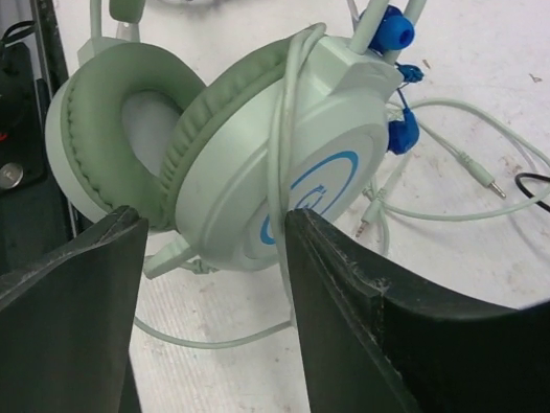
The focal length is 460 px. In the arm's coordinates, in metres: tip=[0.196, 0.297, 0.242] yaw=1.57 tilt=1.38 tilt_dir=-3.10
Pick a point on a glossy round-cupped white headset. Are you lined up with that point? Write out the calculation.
Glossy round-cupped white headset: at (279, 145)
Spot straight below the gripper: (222, 231)
Gap right in the picture ≈ 0.024 m
Gap up in the picture ≈ 0.020 m
Picture right, in the arm's axes = (cos(yaw), sin(yaw)) = (cos(1.57), sin(1.57)) = (0.001, 1.000)
Picture up, in the arm's axes = (-sin(yaw), cos(yaw)) = (-1.000, 0.001)
Move = gap right · picture right + gap up · picture up = 0.024 · (0.001, 1.000) + 0.020 · (-1.000, 0.001) = (-0.020, 0.024) m
Goal = tip + move = (0.196, 0.297) + (-0.020, 0.024) = (0.176, 0.321) m
Length of the move = √((-0.020)² + 0.024²) = 0.031 m
Lined up (within 0.02 m)? 0.031 ≥ 0.02, so no
